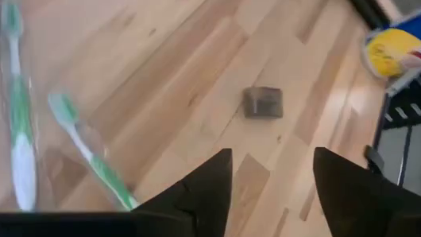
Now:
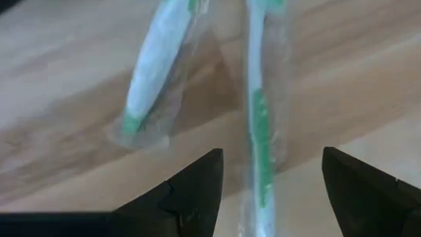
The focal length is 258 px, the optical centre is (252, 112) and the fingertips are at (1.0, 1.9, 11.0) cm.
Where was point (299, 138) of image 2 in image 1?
[134, 166]
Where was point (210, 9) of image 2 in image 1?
[41, 136]
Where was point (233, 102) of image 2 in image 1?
[83, 171]
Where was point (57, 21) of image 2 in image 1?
out of view
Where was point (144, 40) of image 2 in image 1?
[13, 169]
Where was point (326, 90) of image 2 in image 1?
[132, 137]
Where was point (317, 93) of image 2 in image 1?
[127, 142]
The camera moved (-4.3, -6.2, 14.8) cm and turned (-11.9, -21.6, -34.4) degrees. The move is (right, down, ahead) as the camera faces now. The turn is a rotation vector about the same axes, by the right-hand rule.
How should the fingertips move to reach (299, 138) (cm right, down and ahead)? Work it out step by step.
Same point in image 1: (134, 166)
Lens distortion: small
With the camera's turn undone = (134, 166) rotated by (11.9, 21.6, 34.4) degrees = (240, 70)
Disparity in y = 70 − 138 = -68 px
Pixels from centre = 70 − 112 = -42 px
Depth = (focal length × move down − pixels from centre × move ahead) ÷ disparity = (258 × (-6.2) − (-42) × 14.8) ÷ (-68) = (-1599.6 − (-621.6)) ÷ (-68) = -978 ÷ (-68) = 14.4 cm
Right of the camera = (x − centre x) × depth ÷ focal length = (299 − 252) × 14.4 ÷ 258 = 2.6 cm
Down from the camera = (y − centre y) × depth ÷ focal length = (138 − 112) × 14.4 ÷ 258 = 1.5 cm
Offset = (right, down, depth) − fingertips = (2.6, 1.5, 14.4) − (1.0, 1.9, 11.0) = (1.6, -0.4, 3.4) cm
Between the fingers? no
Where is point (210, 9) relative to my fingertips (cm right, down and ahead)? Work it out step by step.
Same point in image 1: (41, 136)
Lens distortion: small, but the parallax is too slight for a reliable depth
Estimated depth ≈ 11.9 cm
Right of the camera = (x − centre x) × depth ÷ focal length = (210 − 252) × 11.9 ÷ 258 = -1.9 cm
Down from the camera = (y − centre y) × depth ÷ focal length = (9 − 112) × 11.9 ÷ 258 = -4.8 cm
Offset = (right, down, depth) − fingertips = (-1.9, -4.8, 11.9) − (1.0, 1.9, 11.0) = (-2.9, -6.7, 0.9) cm
Between the fingers? no
